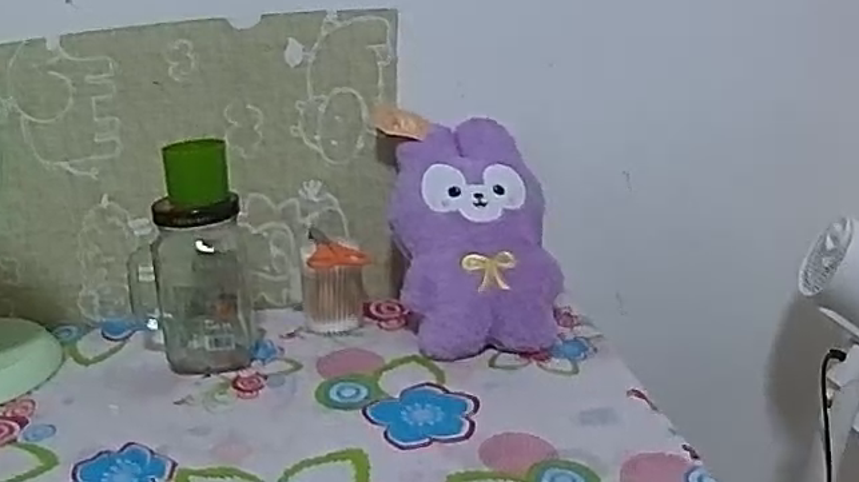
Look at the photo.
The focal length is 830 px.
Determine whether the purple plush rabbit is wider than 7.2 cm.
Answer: Yep
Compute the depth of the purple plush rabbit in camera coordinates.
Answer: 69.3 cm
